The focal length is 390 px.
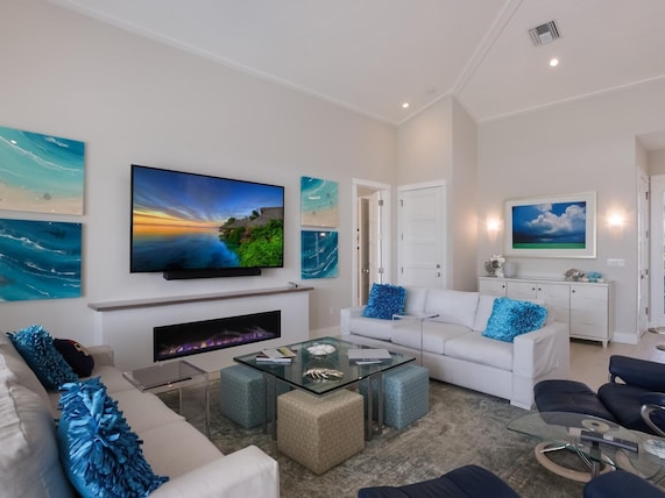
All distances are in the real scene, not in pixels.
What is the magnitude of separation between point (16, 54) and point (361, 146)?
4205 millimetres

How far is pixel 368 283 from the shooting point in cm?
736

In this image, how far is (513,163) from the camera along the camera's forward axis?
6356mm

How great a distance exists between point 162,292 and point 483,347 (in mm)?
3140

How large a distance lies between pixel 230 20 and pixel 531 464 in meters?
4.40

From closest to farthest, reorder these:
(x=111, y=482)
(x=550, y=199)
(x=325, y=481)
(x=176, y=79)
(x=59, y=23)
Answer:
(x=111, y=482), (x=325, y=481), (x=59, y=23), (x=176, y=79), (x=550, y=199)

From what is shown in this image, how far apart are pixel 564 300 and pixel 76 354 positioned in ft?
19.0

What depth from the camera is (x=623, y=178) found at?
5.36m

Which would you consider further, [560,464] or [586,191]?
[586,191]

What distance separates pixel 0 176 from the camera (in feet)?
9.89

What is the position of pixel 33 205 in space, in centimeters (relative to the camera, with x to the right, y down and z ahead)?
(-244, -36, 314)

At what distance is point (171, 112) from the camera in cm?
398

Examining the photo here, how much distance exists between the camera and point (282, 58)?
4.48 metres

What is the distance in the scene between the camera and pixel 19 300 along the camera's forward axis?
3.09 metres

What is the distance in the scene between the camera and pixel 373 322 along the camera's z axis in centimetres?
429

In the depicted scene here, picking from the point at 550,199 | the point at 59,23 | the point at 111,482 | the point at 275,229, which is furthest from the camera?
the point at 550,199

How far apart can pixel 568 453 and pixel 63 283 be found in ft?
13.2

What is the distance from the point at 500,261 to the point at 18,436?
6369 millimetres

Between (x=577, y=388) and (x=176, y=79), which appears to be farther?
(x=176, y=79)

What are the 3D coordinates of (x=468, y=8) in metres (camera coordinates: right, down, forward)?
(1.45, -2.56, 4.11)

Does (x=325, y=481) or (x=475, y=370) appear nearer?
(x=325, y=481)

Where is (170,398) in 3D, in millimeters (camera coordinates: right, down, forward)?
(-1451, 1341, 3455)

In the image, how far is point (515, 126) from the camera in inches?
249
